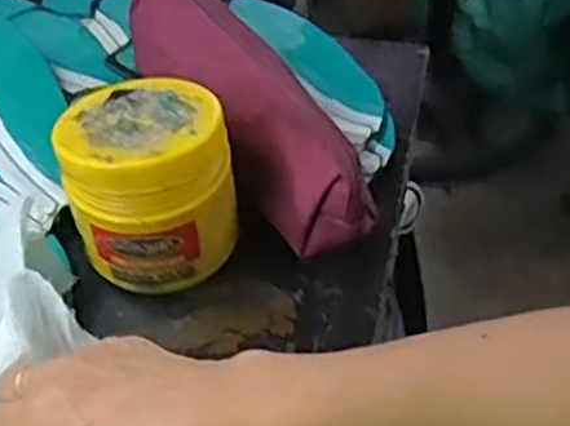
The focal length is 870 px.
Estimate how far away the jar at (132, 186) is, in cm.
50.1
